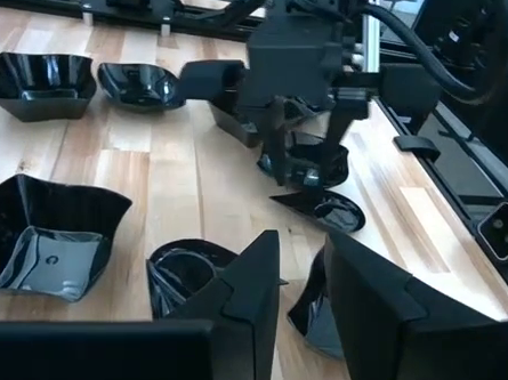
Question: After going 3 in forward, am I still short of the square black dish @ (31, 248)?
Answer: yes

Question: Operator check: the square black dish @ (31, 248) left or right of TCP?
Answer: left

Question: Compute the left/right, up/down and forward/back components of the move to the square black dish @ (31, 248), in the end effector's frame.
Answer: left 7.0 in, down 2.9 in, forward 5.1 in

